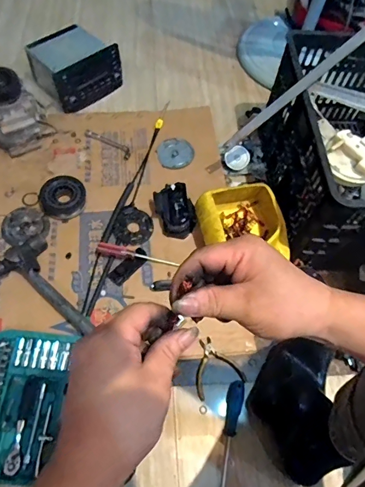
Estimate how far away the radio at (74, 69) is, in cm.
109.6
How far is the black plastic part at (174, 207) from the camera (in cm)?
88.6
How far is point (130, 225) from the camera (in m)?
0.883
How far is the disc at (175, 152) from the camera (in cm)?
100.3
